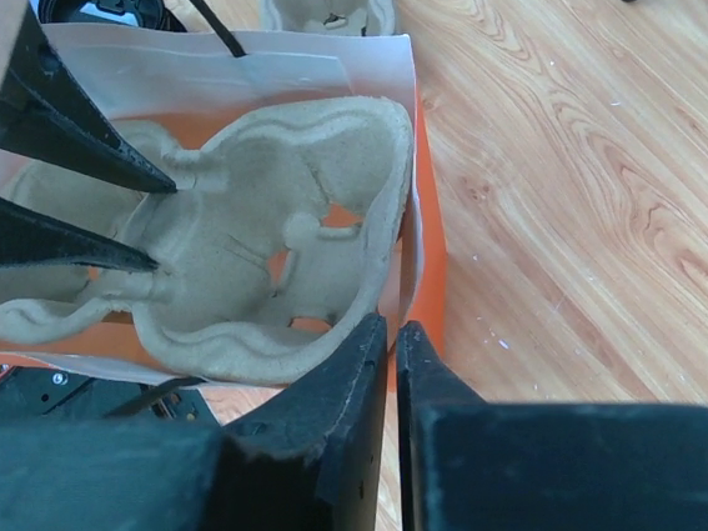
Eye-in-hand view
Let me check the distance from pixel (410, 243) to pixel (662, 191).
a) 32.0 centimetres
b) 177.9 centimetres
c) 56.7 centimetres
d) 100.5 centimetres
a) 32.0 centimetres
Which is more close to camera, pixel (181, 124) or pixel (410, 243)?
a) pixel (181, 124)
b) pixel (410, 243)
b) pixel (410, 243)
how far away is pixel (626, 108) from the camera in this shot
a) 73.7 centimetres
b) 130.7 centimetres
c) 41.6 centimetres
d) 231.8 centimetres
c) 41.6 centimetres
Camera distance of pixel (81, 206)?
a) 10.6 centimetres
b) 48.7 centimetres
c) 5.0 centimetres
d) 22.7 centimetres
d) 22.7 centimetres
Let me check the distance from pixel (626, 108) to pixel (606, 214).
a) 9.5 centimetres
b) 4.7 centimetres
a) 9.5 centimetres
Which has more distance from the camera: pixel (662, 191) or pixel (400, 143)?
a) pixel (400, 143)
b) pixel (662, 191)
b) pixel (662, 191)
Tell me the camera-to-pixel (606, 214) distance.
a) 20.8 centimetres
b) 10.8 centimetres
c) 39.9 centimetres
c) 39.9 centimetres
